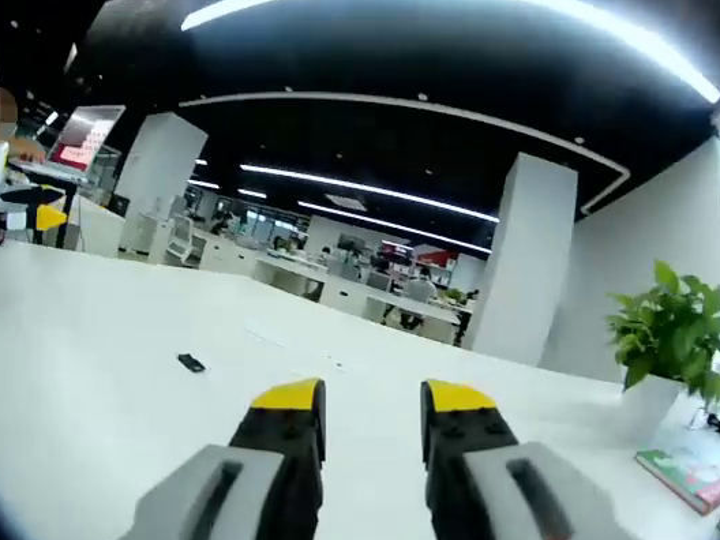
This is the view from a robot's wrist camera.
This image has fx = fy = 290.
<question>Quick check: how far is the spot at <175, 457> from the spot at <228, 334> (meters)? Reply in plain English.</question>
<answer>The distance of the spot at <175, 457> from the spot at <228, 334> is about 0.340m.</answer>
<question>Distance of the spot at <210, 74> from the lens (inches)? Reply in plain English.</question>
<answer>The spot at <210, 74> is at a depth of 106.6in.</answer>
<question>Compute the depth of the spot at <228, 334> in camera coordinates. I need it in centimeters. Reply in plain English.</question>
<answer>From the viewpoint of this photo, the spot at <228, 334> is 47.8cm away.</answer>
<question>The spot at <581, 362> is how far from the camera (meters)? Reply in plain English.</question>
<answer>Seen from the camera, the spot at <581, 362> lies at a depth of 1.975m.</answer>
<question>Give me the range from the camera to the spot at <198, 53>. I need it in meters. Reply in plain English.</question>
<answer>In this image, the depth of the spot at <198, 53> is roughly 2.265m.</answer>
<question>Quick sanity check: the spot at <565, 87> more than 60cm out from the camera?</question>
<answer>Yes.</answer>
